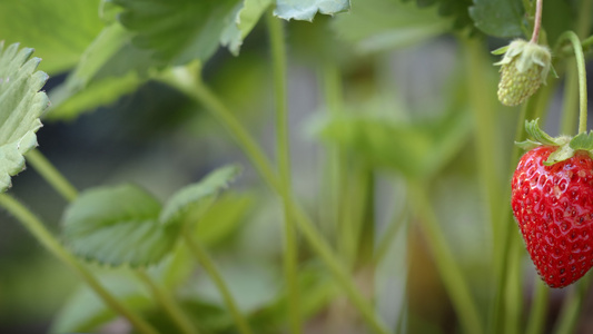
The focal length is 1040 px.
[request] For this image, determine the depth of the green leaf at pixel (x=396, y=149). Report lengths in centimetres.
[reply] Somewhere near 36.6 cm.
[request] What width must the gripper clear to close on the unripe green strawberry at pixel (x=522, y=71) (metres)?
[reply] The unripe green strawberry at pixel (x=522, y=71): about 0.010 m.
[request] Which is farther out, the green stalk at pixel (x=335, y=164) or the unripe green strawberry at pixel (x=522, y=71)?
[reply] It's the green stalk.
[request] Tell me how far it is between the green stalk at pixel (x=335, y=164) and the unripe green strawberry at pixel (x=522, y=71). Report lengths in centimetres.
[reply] 18.7 cm
